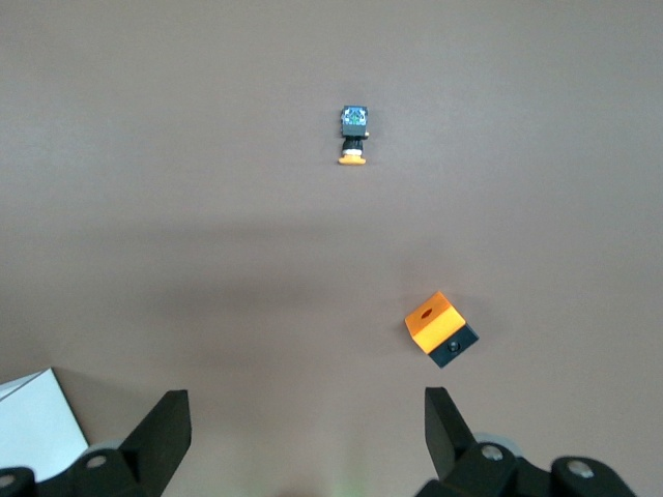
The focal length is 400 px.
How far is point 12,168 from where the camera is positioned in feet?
1.971

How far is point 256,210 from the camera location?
23.90 inches

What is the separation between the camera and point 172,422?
0.134m

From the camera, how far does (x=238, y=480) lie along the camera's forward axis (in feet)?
2.288

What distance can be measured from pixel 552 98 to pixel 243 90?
1.452 ft

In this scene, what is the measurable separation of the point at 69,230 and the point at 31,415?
0.282 m

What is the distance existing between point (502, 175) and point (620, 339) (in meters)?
0.330

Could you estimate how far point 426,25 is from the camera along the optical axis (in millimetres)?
553

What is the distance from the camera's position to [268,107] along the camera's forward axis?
0.578 meters

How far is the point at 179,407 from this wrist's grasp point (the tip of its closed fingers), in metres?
0.050

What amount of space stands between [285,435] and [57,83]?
65.1 centimetres

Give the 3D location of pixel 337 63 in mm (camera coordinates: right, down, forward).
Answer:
(4, -264, 566)

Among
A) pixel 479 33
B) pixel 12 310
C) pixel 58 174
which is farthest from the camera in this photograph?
pixel 12 310

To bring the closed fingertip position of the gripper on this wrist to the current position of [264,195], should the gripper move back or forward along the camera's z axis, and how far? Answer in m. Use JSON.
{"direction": "forward", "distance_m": 0.439}

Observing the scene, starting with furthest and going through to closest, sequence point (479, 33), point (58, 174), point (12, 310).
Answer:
point (12, 310) > point (58, 174) > point (479, 33)

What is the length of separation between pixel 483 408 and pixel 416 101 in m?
0.501

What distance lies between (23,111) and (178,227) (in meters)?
0.279

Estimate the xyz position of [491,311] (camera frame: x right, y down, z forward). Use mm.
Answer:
(248, 96, 630)

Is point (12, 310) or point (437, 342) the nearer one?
point (437, 342)

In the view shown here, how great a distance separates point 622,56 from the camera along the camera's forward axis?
0.556 m

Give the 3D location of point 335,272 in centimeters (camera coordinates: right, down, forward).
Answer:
(0.2, 3.5, 62.3)

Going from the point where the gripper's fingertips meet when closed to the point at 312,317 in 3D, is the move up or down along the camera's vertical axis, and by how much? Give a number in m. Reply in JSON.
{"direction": "down", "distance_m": 0.047}

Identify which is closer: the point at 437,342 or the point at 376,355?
the point at 437,342

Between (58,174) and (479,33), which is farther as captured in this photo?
(58,174)

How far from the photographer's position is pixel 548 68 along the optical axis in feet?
1.840

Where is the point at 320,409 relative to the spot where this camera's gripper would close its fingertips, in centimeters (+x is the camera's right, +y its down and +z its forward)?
(-1.2, 20.7, 50.4)

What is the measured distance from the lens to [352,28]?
1.825 feet
